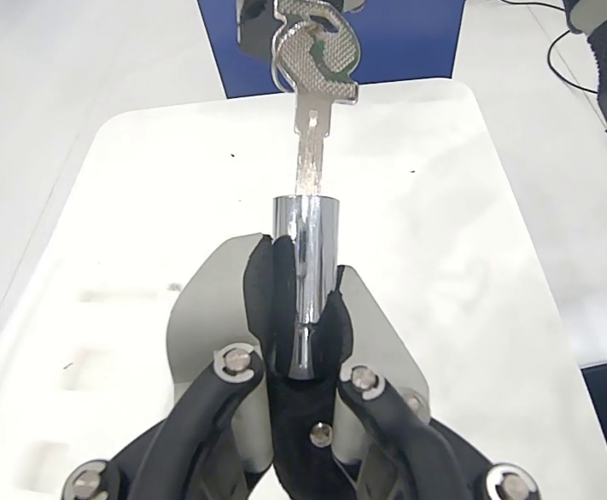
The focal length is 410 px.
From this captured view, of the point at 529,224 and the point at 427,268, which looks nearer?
the point at 427,268

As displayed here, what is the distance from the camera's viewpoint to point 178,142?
2.082 ft

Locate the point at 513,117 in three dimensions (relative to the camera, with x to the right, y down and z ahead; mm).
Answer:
(773, -489, 1514)

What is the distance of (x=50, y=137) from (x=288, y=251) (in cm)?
200.4

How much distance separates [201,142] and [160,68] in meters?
1.588

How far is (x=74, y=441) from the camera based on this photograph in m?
0.348

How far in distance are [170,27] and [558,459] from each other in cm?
248.0

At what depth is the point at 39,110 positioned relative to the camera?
6.171 ft

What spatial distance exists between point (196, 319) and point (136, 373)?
0.332 metres

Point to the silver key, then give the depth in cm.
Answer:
(314,66), 11.7 cm

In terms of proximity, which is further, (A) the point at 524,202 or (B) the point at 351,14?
(A) the point at 524,202

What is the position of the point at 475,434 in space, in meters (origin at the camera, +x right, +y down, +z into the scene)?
(0.149, 0.159, 0.340)

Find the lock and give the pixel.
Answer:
[310, 297]

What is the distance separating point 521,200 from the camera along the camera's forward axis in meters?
1.277

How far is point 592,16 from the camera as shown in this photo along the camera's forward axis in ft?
0.432

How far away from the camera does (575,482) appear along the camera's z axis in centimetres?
30.7

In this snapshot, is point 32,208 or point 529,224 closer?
point 529,224

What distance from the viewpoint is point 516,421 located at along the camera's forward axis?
13.45 inches

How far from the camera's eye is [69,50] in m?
2.187
